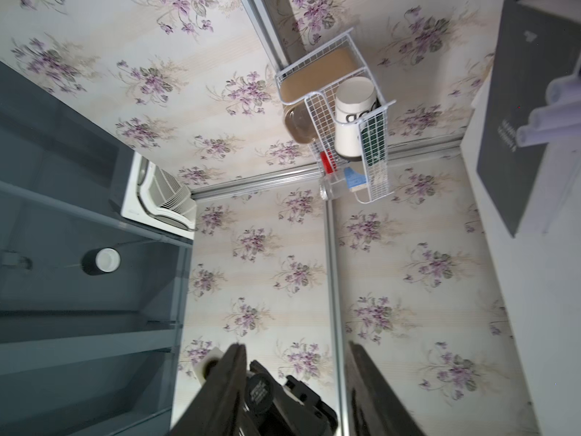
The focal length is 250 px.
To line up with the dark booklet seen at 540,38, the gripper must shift right.
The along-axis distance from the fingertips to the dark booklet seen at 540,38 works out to 26.9 cm.
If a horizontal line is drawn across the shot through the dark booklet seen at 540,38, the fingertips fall below it.
